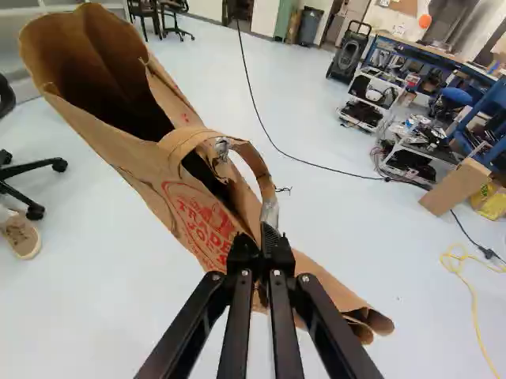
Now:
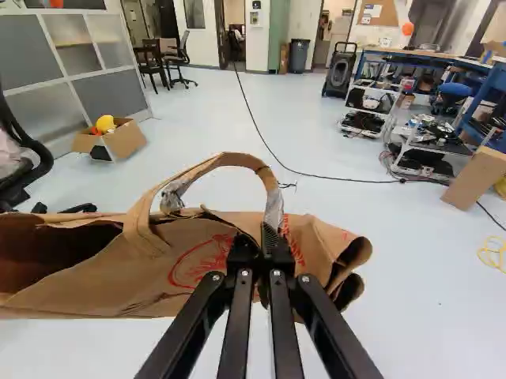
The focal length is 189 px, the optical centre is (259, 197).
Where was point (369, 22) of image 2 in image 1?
[388, 5]
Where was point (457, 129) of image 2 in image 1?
[449, 136]
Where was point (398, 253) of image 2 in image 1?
[370, 249]
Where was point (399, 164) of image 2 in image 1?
[388, 163]
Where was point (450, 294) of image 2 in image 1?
[408, 291]
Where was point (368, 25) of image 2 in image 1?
[386, 8]
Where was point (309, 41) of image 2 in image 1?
[323, 12]
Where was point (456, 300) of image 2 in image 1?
[413, 297]
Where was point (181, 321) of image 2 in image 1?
on the gripper
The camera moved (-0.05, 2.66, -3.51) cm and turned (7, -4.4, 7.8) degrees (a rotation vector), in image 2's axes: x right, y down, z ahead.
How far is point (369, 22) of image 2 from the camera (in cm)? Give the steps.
Same point in image 1: (388, 5)
Lens distortion: too large to triangulate
Depth by eye ≈ 464.6 cm
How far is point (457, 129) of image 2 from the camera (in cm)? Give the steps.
Same point in image 1: (449, 136)
Lens distortion: too large to triangulate
Depth by eye ≈ 211.9 cm
